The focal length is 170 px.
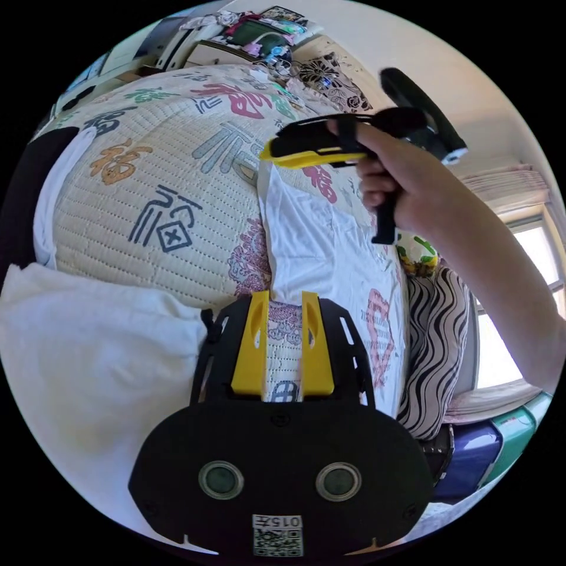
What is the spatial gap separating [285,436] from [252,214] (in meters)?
0.224

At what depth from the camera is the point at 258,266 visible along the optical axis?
7.72 inches

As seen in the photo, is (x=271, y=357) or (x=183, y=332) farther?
(x=271, y=357)

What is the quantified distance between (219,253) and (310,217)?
19.9cm

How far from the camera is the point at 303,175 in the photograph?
32.3 centimetres

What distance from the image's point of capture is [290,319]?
0.694ft

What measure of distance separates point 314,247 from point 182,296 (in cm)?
21.9

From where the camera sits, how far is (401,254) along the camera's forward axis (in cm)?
95.7

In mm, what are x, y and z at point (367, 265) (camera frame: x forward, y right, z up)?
(456, 237, 68)

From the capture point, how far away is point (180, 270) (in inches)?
5.20

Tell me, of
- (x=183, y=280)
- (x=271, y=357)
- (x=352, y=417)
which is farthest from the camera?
(x=271, y=357)

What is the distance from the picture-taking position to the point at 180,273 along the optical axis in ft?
0.431

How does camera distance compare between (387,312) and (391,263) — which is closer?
(387,312)

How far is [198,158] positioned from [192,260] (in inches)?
5.73

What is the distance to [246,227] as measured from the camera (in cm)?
19.4

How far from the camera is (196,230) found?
14.7 centimetres

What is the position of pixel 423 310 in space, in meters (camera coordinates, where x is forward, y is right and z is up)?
(0.925, 0.953, -0.154)

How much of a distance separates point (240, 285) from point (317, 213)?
23.3 centimetres

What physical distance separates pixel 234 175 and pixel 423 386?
1.089 metres

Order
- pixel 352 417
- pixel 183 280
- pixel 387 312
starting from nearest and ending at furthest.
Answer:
pixel 352 417
pixel 183 280
pixel 387 312

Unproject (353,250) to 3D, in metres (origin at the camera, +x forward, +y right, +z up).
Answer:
(0.400, 0.169, 0.096)

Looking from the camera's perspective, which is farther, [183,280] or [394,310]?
[394,310]

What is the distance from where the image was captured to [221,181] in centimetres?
17.8
